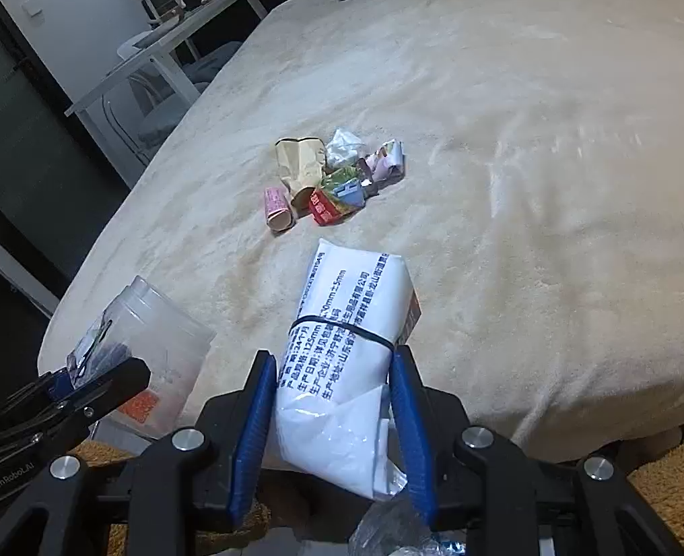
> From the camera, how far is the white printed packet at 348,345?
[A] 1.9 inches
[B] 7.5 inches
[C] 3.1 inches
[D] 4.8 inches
[D]
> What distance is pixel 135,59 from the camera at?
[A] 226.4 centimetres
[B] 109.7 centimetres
[B]
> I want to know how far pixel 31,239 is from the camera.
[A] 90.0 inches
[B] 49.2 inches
[B]
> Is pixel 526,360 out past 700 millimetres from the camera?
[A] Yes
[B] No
[B]
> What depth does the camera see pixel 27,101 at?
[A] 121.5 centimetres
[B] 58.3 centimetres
[A]
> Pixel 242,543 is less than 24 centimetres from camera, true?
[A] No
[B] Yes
[A]
